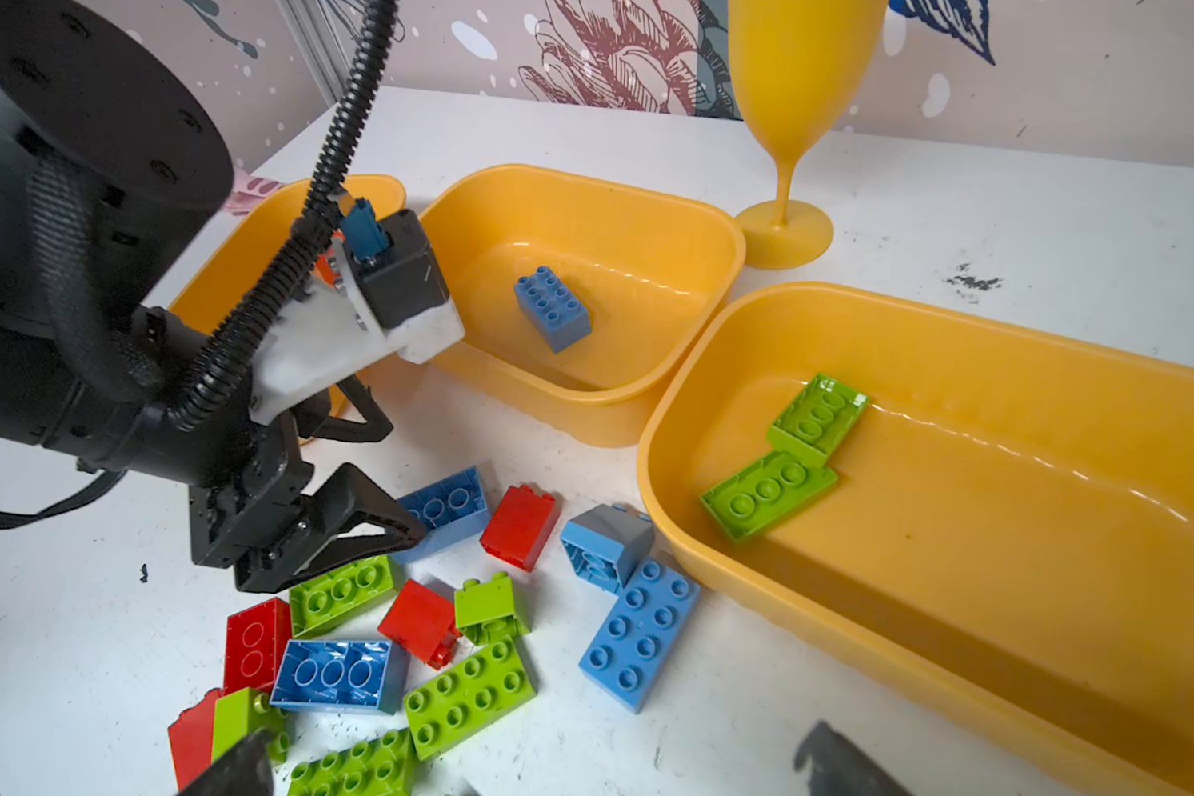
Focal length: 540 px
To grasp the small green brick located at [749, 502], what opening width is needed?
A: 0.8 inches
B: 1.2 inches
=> B
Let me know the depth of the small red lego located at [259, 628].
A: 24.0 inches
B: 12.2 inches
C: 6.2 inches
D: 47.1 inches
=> B
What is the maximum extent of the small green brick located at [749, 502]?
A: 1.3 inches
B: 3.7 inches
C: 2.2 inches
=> C
